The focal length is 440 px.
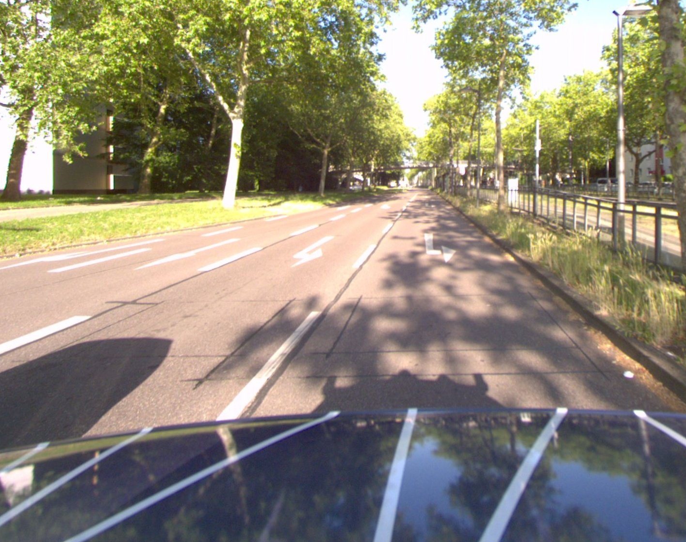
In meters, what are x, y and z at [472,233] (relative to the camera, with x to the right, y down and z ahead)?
(4.11, -1.15, 13.58)

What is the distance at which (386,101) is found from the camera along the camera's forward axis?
40660mm

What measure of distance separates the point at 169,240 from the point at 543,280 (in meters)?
12.6

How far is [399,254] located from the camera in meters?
10.6

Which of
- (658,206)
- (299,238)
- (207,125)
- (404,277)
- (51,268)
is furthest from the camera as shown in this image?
(207,125)

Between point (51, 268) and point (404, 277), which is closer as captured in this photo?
point (404, 277)

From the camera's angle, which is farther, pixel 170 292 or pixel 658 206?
pixel 658 206

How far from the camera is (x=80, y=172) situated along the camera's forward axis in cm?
4126

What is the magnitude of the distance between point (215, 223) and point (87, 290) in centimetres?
1068

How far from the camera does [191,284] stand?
28.8 ft

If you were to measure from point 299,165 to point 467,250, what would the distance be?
4837 cm

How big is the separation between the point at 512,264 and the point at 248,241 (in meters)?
8.75

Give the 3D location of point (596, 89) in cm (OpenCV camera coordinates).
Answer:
(2375, -1668, 3616)

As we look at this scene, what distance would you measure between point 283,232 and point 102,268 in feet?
22.4

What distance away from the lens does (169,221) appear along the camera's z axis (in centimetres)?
1889

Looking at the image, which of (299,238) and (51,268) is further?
(299,238)

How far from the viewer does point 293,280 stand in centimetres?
846

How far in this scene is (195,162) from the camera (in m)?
39.2

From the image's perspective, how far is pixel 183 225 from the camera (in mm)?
18308

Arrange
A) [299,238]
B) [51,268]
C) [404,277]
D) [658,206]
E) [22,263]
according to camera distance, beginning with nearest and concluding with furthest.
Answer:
[404,277], [51,268], [22,263], [299,238], [658,206]

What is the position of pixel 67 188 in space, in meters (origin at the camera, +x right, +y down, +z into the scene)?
(-22.35, -7.11, 39.94)

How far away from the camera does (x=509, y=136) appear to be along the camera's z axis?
60254mm

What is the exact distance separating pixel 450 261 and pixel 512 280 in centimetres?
216
